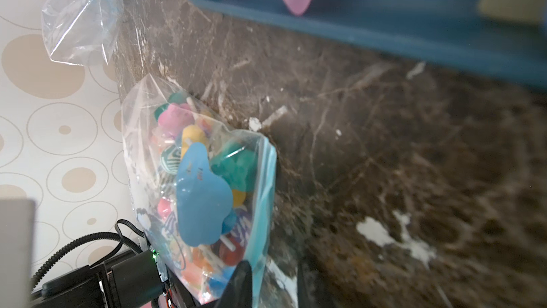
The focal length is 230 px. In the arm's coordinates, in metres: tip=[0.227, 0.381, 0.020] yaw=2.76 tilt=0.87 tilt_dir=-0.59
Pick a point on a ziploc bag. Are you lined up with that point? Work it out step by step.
Ziploc bag: at (214, 228)
Spot straight below the gripper: (294, 257)
Offset right in the image ≈ -0.035 m
Offset up in the image ≈ 0.004 m
Image right, in the arm's axes = (cos(yaw), sin(yaw)) = (cos(2.76), sin(2.76)) = (-0.928, 0.372)
Image up, in the arm's axes = (-sin(yaw), cos(yaw)) = (-0.372, -0.928)
Move = offset right × image right + offset up × image up = -0.035 × (-0.928, 0.372) + 0.004 × (-0.372, -0.928) = (0.031, -0.017) m
Goal = tip + move = (0.227, 0.381) + (0.031, -0.017) = (0.258, 0.364) m
Distance to move = √(0.031² + (-0.017)²) = 0.035 m
Lined up (within 0.02 m)? 0.035 ≥ 0.02, so no
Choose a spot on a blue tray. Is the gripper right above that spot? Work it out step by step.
Blue tray: at (386, 5)
Spot straight below the gripper: (294, 257)
Offset right in the image ≈ 0.030 m
Offset up in the image ≈ 0.089 m
Image right, in the arm's axes = (cos(yaw), sin(yaw)) = (cos(2.76), sin(2.76)) = (-0.928, 0.372)
Image up, in the arm's axes = (-sin(yaw), cos(yaw)) = (-0.372, -0.928)
Move = offset right × image right + offset up × image up = 0.030 × (-0.928, 0.372) + 0.089 × (-0.372, -0.928) = (-0.061, -0.071) m
Goal = tip + move = (0.227, 0.381) + (-0.061, -0.071) = (0.166, 0.310) m
Distance to move = √((-0.061)² + (-0.071)²) = 0.094 m
Lined up (within 0.02 m)? 0.094 ≥ 0.02, so no
